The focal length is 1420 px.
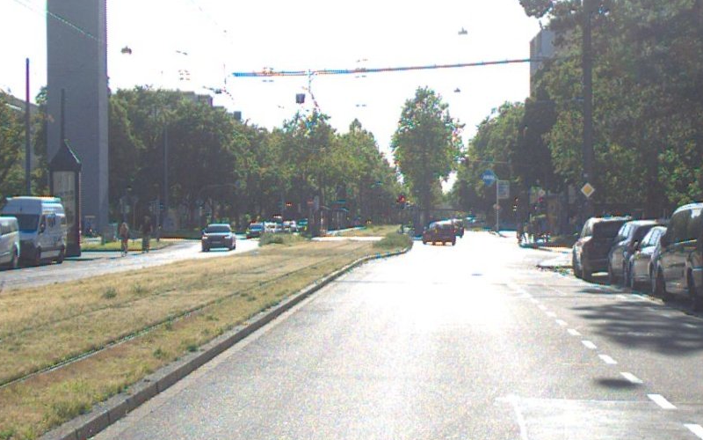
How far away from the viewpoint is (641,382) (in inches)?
571

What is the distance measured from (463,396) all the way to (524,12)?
4470cm

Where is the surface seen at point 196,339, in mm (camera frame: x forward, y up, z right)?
(17290, -1365, -1857)

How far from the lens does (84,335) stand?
17509 millimetres

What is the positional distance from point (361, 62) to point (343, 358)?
3767cm

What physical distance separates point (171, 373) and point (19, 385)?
66.4 inches

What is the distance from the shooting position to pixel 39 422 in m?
10.2

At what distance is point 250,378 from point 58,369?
1872 mm

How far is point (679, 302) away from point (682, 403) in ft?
51.4

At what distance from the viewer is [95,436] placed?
10.4 meters

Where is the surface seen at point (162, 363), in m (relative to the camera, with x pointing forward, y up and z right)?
(14.69, -1.39, -1.92)

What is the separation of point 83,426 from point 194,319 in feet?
33.6

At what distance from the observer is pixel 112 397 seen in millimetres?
11834

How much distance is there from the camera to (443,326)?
21.5m

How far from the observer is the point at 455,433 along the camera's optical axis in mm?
10858

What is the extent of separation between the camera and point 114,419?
11.1m

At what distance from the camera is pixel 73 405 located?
1098 cm

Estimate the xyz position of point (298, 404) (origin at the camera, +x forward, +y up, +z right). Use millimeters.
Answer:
(12532, -1541, -464)
